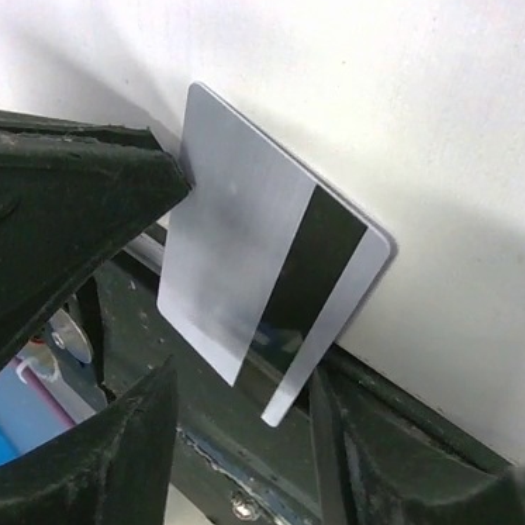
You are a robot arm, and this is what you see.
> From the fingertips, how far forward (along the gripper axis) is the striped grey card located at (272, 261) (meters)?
0.007 m
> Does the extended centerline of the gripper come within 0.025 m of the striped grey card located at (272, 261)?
nope
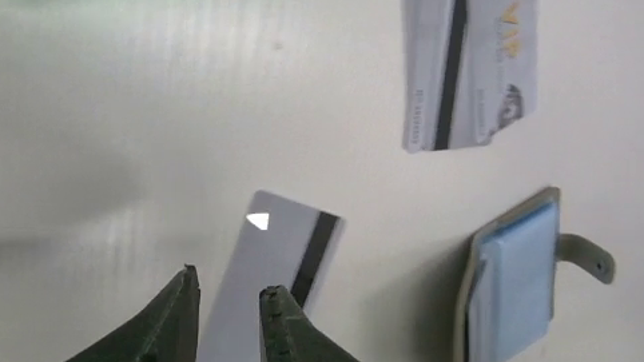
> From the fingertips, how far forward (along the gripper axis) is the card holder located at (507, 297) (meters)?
0.091 m
